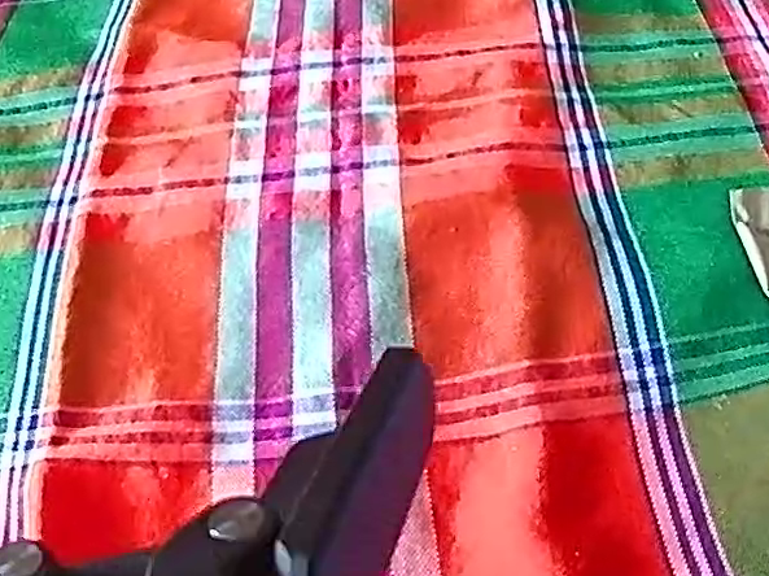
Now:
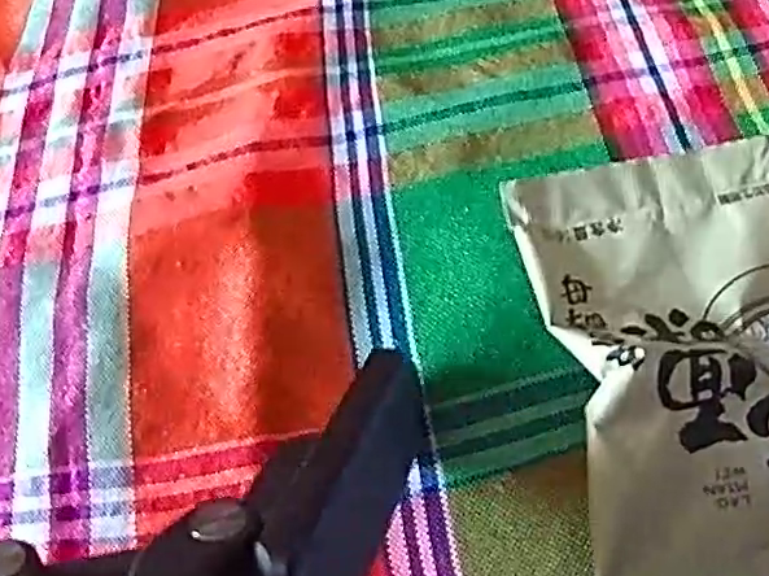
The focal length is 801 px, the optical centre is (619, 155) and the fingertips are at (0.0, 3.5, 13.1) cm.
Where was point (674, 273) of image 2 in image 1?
out of view
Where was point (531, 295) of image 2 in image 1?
[747, 269]
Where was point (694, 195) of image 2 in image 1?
out of view
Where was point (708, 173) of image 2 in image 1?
out of view
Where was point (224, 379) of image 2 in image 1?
[500, 318]
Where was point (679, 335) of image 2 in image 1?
out of view
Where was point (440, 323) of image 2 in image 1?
[672, 285]
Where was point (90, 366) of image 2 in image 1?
[372, 305]
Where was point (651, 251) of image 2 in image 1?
out of view
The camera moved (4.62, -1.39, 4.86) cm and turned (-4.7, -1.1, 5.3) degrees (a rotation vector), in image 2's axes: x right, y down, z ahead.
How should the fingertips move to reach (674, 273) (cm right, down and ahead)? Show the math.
In image 1: out of view, so can't triangulate
Depth by eye ~ 12.8 cm
Right of the camera = (x - centre x) * depth / focal length = (674 - 619) * 12.8 / 801 = 0.9 cm
Down from the camera = (y - centre y) * depth / focal length = (273 - 155) * 12.8 / 801 = 1.9 cm
Offset = (right, down, depth) - fingertips = (0.9, 1.9, 12.8) - (0.0, 3.5, 13.1) = (0.9, -1.6, -0.3) cm
Between the fingers? maybe
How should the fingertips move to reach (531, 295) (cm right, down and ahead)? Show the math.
In image 1: (747, 269)
Lens distortion: small
With the camera's turn undone = (747, 269) rotated by (4.7, 1.1, -5.3) degrees = (769, 190)
Shift in x = 769 - 531 = 238 px
Pixels from centre = 769 - 619 = 150 px
Depth = (focal length * move right - pixels from centre * move ahead) / shift = (801 * 4.62 - 150 * 4.86) / 238 = (3700.62 - 729) / 238 = 2971.62 / 238 = 12.5 cm
Right of the camera = (x - centre x) * depth / focal length = (531 - 619) * 12.5 / 801 = -1.4 cm
Down from the camera = (y - centre y) * depth / focal length = (295 - 155) * 12.5 / 801 = 2.2 cm
Offset = (right, down, depth) - fingertips = (-1.4, 2.2, 12.5) - (0.0, 3.5, 13.1) = (-1.4, -1.3, -0.6) cm
Between the fingers? maybe
